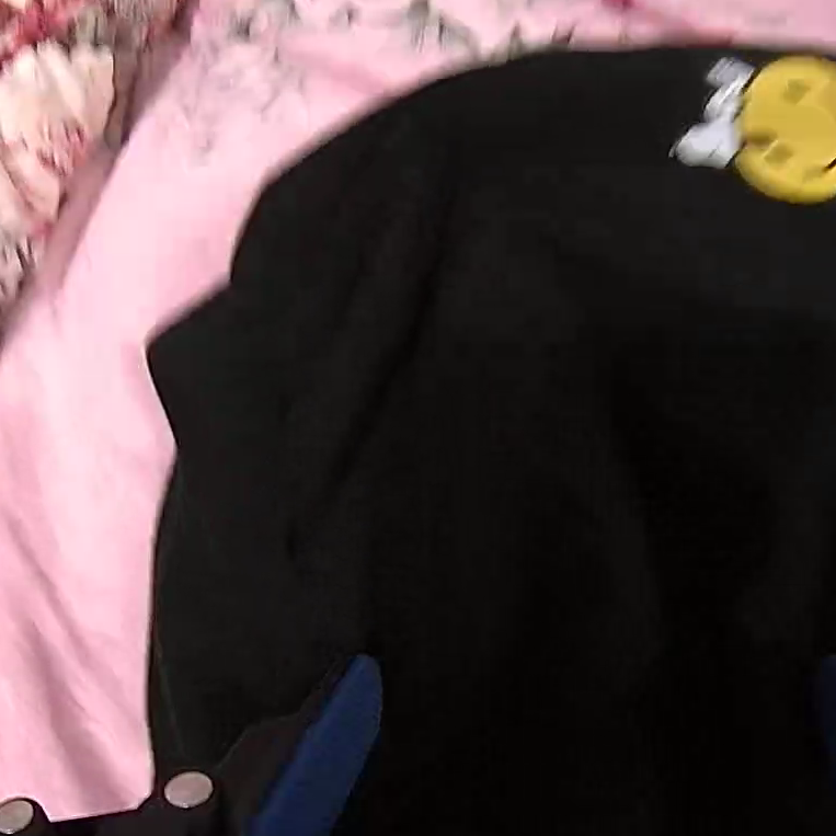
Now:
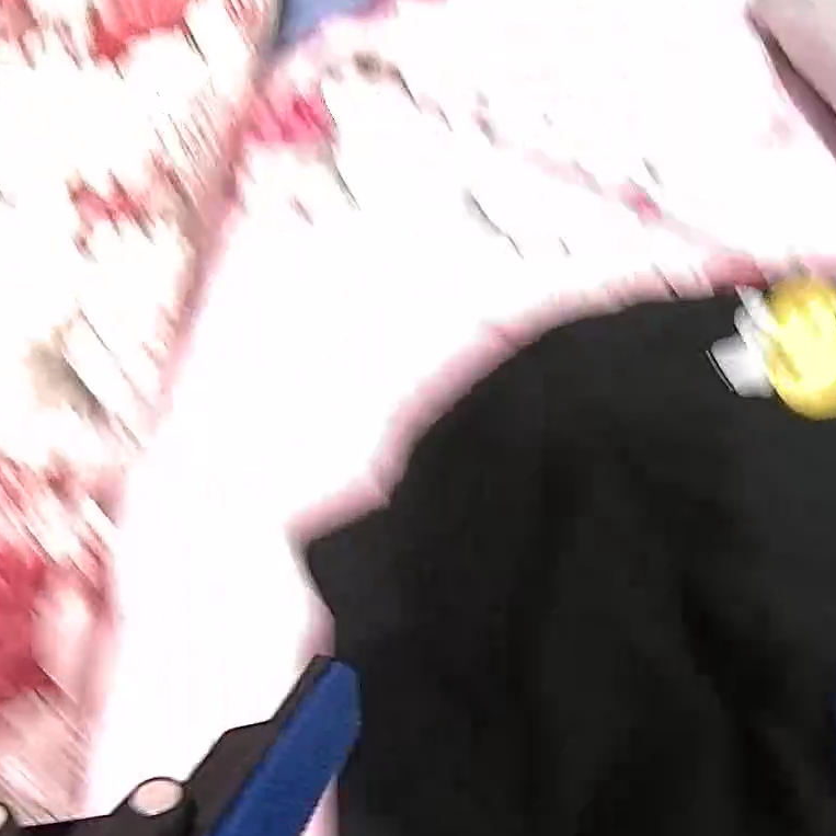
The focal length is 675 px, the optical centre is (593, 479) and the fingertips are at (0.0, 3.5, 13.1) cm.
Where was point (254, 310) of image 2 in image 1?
[179, 131]
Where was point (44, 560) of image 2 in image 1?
out of view
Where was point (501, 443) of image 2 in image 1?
[389, 207]
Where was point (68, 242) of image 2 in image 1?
out of view
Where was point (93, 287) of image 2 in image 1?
out of view
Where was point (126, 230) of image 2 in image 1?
[45, 50]
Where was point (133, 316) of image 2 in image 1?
[37, 128]
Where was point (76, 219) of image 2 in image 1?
out of view
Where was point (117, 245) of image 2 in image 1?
[32, 62]
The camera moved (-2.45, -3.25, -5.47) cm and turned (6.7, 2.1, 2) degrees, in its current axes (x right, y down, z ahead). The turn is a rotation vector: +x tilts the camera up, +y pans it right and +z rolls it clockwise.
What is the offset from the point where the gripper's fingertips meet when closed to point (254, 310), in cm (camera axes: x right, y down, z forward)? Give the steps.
In image 1: (179, 131)
Lens distortion: too large to triangulate
Depth ≈ 26.5 cm
Right of the camera ≈ -15.0 cm
Down from the camera ≈ -7.5 cm
Offset = (right, down, depth) - fingertips = (-15.0, -7.5, 26.5) - (0.0, 3.5, 13.1) = (-15.0, -11.0, 13.4) cm
Would closing now pinch that exact spot? no
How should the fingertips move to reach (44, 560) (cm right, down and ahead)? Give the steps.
In image 1: out of view, so can't triangulate
Depth ≈ 16.2 cm
Right of the camera ≈ -17.7 cm
Down from the camera ≈ 2.6 cm
Offset = (right, down, depth) - fingertips = (-17.7, 2.6, 16.2) - (0.0, 3.5, 13.1) = (-17.7, -0.9, 3.1) cm
Would closing now pinch that exact spot? no
